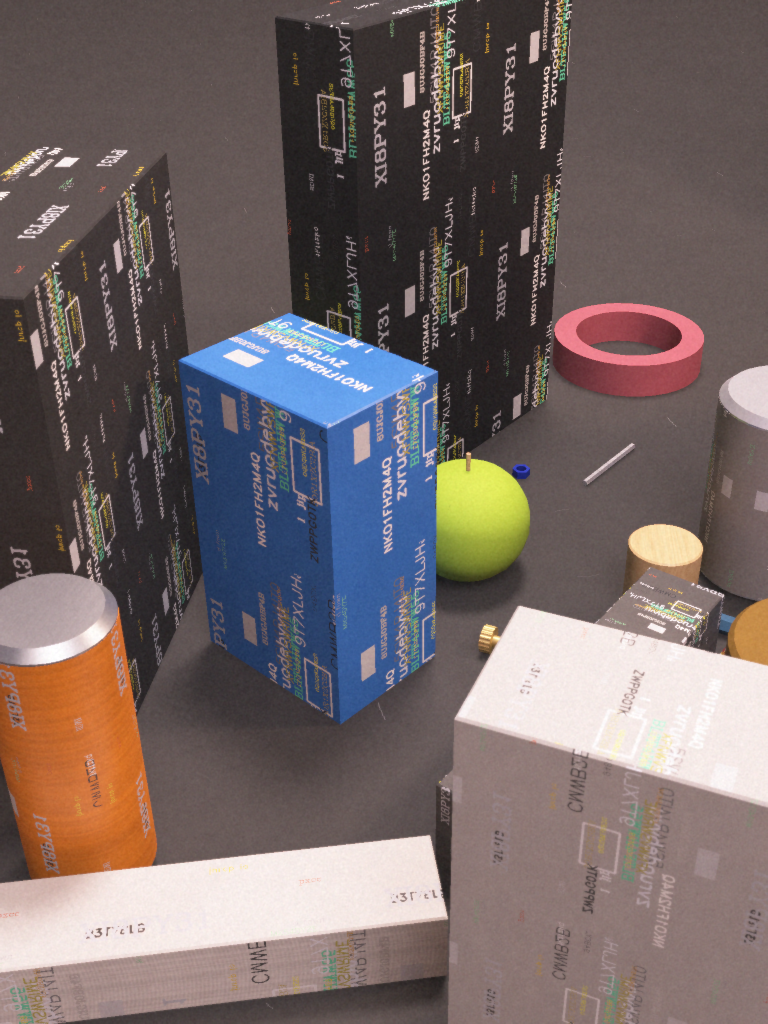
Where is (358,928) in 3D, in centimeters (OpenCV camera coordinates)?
(-0.9, 15.2, 45.4)

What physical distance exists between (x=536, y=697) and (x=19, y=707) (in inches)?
8.11

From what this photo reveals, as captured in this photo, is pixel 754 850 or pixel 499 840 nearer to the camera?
pixel 754 850

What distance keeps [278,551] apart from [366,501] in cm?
5.3

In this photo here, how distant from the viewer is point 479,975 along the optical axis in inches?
14.84

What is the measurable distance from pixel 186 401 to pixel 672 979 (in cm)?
33.6

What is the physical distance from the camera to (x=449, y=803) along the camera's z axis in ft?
1.63

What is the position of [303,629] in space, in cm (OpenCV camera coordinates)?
(-3.8, 5.5, 58.1)

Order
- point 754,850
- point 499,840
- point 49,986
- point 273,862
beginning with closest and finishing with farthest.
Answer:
point 754,850, point 499,840, point 49,986, point 273,862

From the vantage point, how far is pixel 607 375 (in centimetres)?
86.7

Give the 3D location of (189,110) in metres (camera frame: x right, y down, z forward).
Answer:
(-0.237, -0.489, 1.511)

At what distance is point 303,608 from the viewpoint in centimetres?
57.3

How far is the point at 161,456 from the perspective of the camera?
61.2 centimetres

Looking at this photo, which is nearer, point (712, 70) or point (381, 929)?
point (381, 929)

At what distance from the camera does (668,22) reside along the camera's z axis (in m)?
1.89

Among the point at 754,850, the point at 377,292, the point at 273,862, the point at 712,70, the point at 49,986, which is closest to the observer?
the point at 754,850

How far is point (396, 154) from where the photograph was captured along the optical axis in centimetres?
64.5

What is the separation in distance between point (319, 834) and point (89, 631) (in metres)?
0.15

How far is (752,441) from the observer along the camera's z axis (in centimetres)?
62.1

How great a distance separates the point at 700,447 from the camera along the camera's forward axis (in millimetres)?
810

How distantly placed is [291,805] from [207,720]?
7.1 centimetres

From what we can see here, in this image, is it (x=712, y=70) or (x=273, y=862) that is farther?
(x=712, y=70)

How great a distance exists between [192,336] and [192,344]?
0.01 metres
